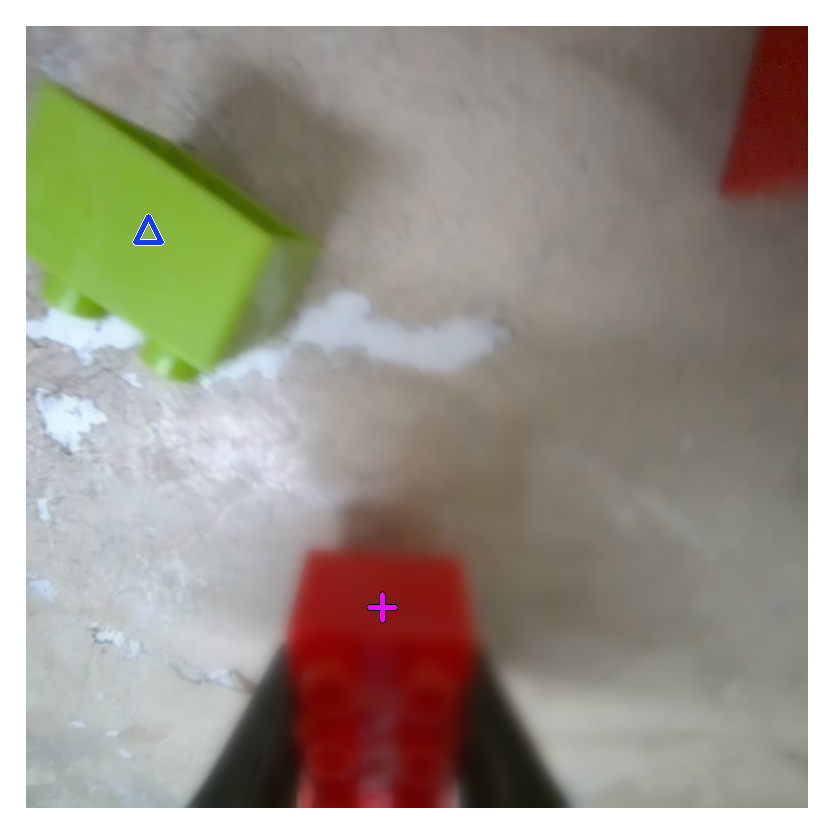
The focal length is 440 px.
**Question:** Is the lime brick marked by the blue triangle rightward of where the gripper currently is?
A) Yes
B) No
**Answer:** B

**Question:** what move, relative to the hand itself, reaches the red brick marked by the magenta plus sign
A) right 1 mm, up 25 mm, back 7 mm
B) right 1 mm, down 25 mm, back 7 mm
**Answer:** A

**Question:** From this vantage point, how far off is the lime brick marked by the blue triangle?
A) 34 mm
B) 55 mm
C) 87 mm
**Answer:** B

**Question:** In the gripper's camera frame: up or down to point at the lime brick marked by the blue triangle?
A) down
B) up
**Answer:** B

